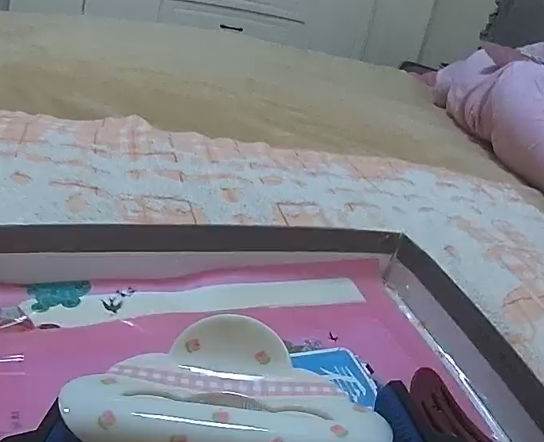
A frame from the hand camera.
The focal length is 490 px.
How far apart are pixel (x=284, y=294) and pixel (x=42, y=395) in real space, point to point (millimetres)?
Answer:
approximately 166 mm
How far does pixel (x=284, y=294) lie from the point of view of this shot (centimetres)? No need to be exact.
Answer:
approximately 31 cm
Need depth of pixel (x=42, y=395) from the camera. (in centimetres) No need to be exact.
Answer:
approximately 19 cm
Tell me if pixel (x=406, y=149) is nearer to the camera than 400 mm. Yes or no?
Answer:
no
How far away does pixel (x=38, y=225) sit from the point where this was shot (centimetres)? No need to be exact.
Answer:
approximately 25 cm
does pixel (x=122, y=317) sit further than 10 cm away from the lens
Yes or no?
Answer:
yes
